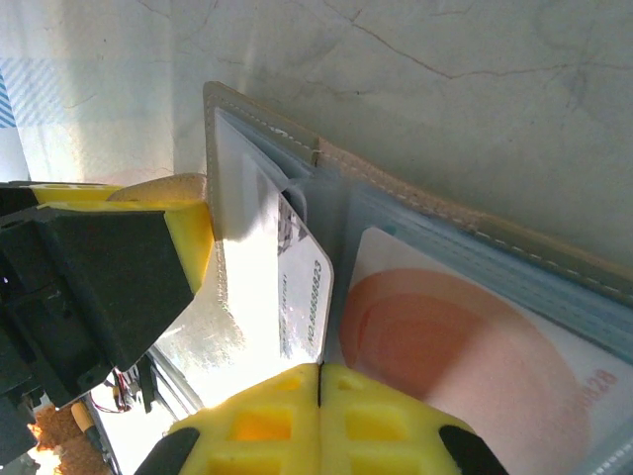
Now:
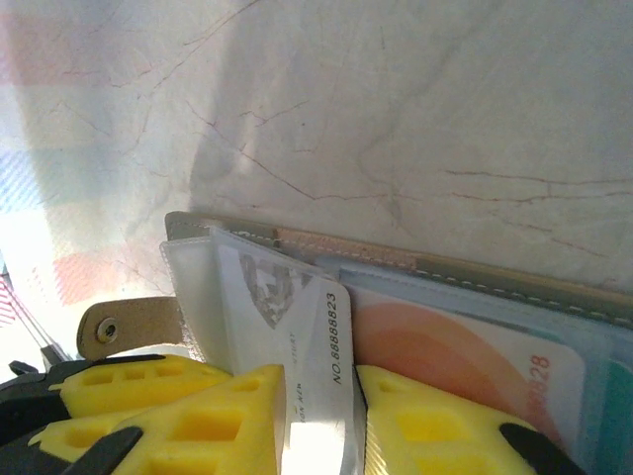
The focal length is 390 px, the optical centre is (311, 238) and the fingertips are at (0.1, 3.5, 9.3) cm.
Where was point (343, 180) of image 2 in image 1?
[503, 50]
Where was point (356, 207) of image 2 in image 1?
[514, 85]
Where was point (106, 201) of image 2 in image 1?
[155, 99]
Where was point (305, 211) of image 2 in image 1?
[433, 95]
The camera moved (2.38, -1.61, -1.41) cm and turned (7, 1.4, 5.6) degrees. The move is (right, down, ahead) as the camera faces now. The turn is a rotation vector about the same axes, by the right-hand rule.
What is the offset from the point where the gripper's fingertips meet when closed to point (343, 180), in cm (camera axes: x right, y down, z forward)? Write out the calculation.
Same point in image 1: (503, 50)
Lens distortion: small
Without the rotation = (503, 50) rotated by (-7, -1.4, -5.6) degrees = (466, 91)
Parallax in x = 466 - 343 = 123 px
Pixels from centre = 466 - 311 = 155 px
Depth = (focal length × move right - pixels from centre × move ahead) / parallax = (390 × 2.38 - 155 × (-1.41)) / 123 = (928.2 - (-218.55)) / 123 = 1146.75 / 123 = 9.3 cm
Right of the camera = (x - centre x) × depth / focal length = (343 - 311) × 9.3 / 390 = 0.8 cm
Down from the camera = (y - centre y) × depth / focal length = (180 - 238) × 9.3 / 390 = -1.4 cm
From the fingertips = (right, down, depth) - fingertips = (0.8, -1.4, 9.3) - (0.1, 3.5, 9.3) = (0.7, -4.9, 0.0) cm
Would closing now pinch that exact spot? no
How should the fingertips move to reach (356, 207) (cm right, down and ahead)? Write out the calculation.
Same point in image 1: (514, 85)
Lens distortion: small
Without the rotation = (514, 85) rotated by (-7, -1.4, -5.6) degrees = (481, 122)
Parallax in x = 481 - 356 = 125 px
Pixels from centre = 481 - 311 = 170 px
Depth = (focal length × move right - pixels from centre × move ahead) / parallax = (390 × 2.38 - 170 × (-1.41)) / 125 = (928.2 - (-239.7)) / 125 = 1167.9 / 125 = 9.3 cm
Right of the camera = (x - centre x) × depth / focal length = (356 - 311) × 9.3 / 390 = 1.1 cm
Down from the camera = (y - centre y) × depth / focal length = (207 - 238) × 9.3 / 390 = -0.7 cm
From the fingertips = (right, down, depth) - fingertips = (1.1, -0.7, 9.3) - (0.1, 3.5, 9.3) = (1.0, -4.2, 0.0) cm
Would closing now pinch that exact spot? no
